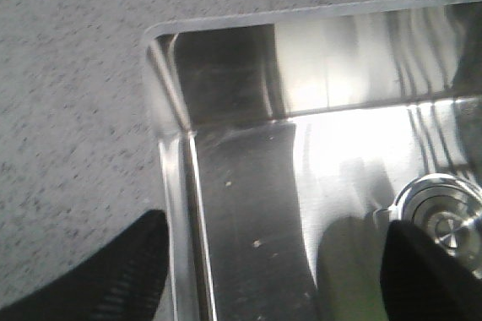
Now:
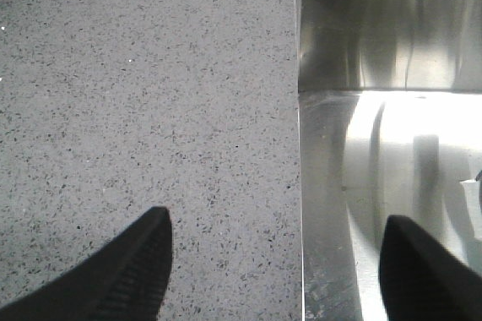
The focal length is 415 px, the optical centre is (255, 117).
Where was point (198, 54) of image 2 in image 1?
[15, 179]
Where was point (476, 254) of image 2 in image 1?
hidden
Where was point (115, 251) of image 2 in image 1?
on the gripper
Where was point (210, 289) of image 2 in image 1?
out of view
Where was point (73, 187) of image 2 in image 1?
out of view
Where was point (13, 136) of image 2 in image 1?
out of view
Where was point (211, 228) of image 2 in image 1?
out of view
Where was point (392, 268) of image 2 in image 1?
on the gripper
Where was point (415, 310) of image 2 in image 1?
on the gripper
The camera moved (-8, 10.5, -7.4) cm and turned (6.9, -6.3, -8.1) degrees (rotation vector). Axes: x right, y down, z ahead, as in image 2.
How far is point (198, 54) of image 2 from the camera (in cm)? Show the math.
In image 1: (15, 179)
Lens distortion: small
With the camera's turn undone = (15, 179) rotated by (-6.9, 6.3, 8.1) degrees = (59, 196)
Shift in y = 196 - 54 = 142 px
Pixels from centre = 196 - 117 = 79 px
Depth = (focal length * move down - pixels from centre * move ahead) / shift = (415 * 10.5 - 79 * (-7.4)) / 142 = (4357.5 - (-584.6)) / 142 = 4942.1 / 142 = 34.8 cm
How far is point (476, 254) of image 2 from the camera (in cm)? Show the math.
In image 1: hidden, so can't triangulate
Depth ≈ 47.1 cm
